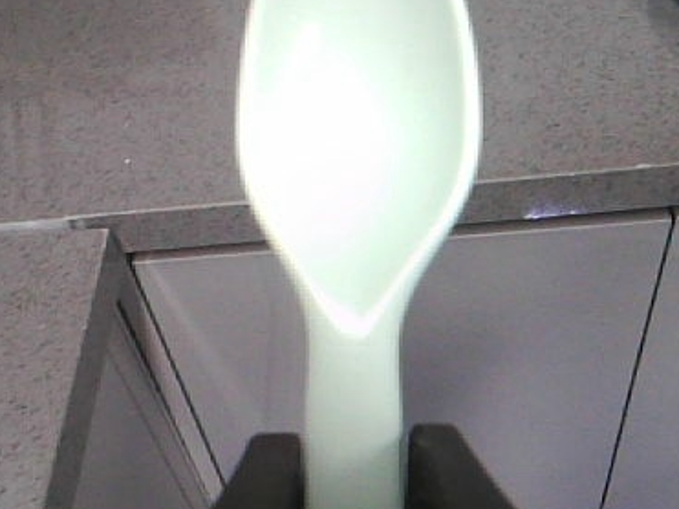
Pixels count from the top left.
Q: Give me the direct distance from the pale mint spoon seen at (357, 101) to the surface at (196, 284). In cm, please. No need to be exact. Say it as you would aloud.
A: fifty-four centimetres
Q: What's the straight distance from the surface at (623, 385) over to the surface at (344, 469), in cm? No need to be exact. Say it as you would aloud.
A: seventy-four centimetres
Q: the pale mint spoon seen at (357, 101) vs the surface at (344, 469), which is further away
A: the pale mint spoon seen at (357, 101)
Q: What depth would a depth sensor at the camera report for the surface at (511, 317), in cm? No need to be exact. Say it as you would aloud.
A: seventy-two centimetres
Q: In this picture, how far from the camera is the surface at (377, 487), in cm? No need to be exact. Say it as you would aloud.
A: eleven centimetres
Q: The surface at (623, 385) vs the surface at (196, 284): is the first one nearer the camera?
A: no
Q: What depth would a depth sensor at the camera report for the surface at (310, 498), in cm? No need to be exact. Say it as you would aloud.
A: twelve centimetres
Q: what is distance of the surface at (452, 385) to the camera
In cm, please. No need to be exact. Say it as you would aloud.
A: seventy-nine centimetres
